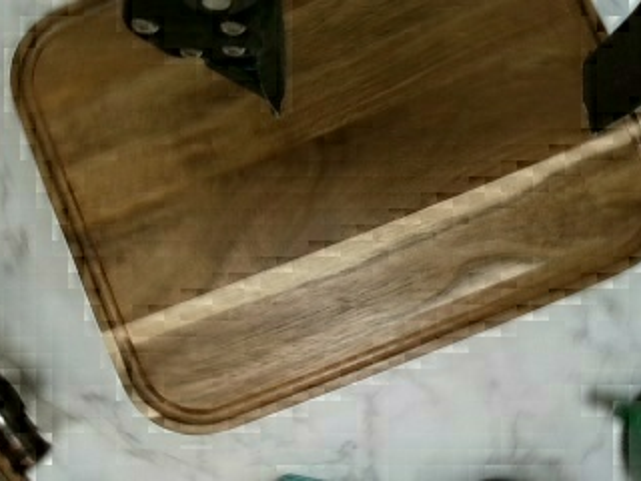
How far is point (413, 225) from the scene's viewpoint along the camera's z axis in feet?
1.37

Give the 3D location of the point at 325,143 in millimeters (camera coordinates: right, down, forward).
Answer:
(3, -66, 419)

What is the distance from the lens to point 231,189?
0.41 m

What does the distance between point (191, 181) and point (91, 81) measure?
96 mm

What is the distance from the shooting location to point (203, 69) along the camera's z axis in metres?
0.42

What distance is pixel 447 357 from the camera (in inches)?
16.91

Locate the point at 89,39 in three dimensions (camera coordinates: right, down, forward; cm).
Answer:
(-15.7, -13.7, 41.8)

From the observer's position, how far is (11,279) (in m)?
0.42

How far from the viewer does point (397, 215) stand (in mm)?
418

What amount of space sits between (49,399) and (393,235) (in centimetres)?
25.7

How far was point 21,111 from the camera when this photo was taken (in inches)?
16.43

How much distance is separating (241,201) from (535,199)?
20.0 cm

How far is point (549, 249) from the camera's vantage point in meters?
0.42

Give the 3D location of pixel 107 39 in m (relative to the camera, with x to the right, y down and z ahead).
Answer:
(-0.145, -0.137, 0.418)

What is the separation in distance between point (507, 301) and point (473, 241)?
47mm

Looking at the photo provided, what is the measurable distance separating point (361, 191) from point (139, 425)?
0.714ft

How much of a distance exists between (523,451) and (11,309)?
0.36 metres

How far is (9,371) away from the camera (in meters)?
0.42
